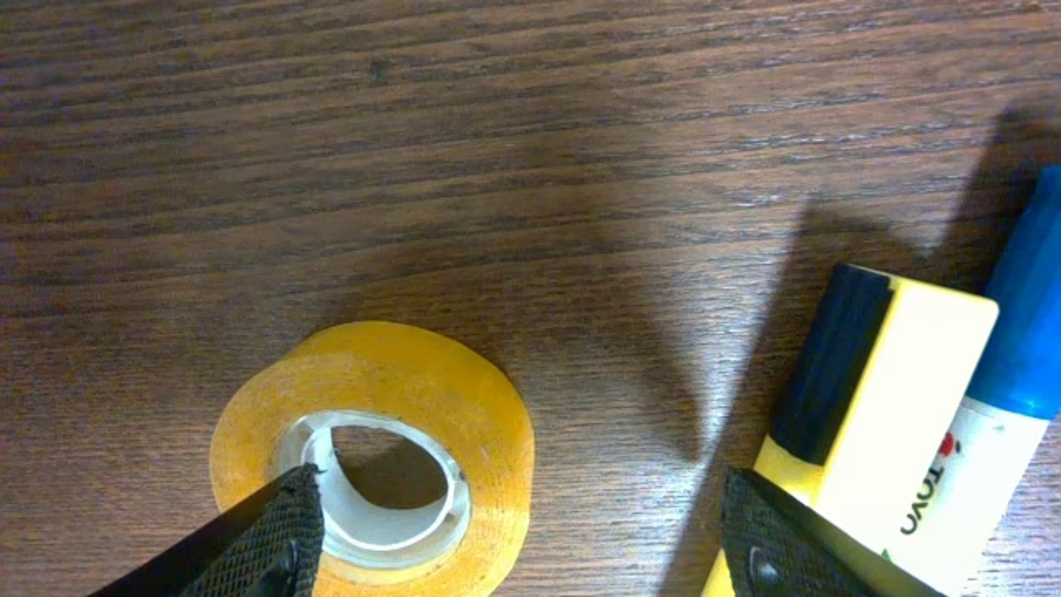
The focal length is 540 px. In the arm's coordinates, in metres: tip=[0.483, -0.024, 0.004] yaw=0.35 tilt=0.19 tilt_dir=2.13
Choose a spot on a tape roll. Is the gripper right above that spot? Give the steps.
Tape roll: pixel (382, 375)
Spot straight below the gripper: (524, 494)
Gap right in the image ≈ -0.024 m
Gap up in the image ≈ 0.022 m
Image right, in the arm's axes = (cos(yaw), sin(yaw)) = (cos(0.35), sin(0.35)) = (0.939, 0.343)
Image up, in the arm's axes = (-sin(yaw), cos(yaw)) = (-0.343, 0.939)
Move = gap right * image right + gap up * image up = -0.024 * (0.939, 0.343) + 0.022 * (-0.343, 0.939) = (-0.030, 0.012) m
Target = tip + move = (0.483, -0.024) + (-0.030, 0.012) = (0.453, -0.012) m
Distance to move = sqrt((-0.030)^2 + 0.012^2) = 0.032 m
Lined up (within 0.02 m)? 0.032 >= 0.02, so no
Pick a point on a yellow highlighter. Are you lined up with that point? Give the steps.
Yellow highlighter: pixel (901, 330)
Spot straight below the gripper: (524, 494)
Gap right in the image ≈ 0.058 m
Gap up in the image ≈ 0.032 m
Image right, in the arm's axes = (cos(yaw), sin(yaw)) = (cos(0.35), sin(0.35)) = (0.939, 0.343)
Image up, in the arm's axes = (-sin(yaw), cos(yaw)) = (-0.343, 0.939)
Move = gap right * image right + gap up * image up = 0.058 * (0.939, 0.343) + 0.032 * (-0.343, 0.939) = (0.043, 0.050) m
Target = tip + move = (0.483, -0.024) + (0.043, 0.050) = (0.526, 0.026) m
Distance to move = sqrt(0.043^2 + 0.050^2) = 0.066 m
Lined up (within 0.02 m)? 0.066 >= 0.02, so no
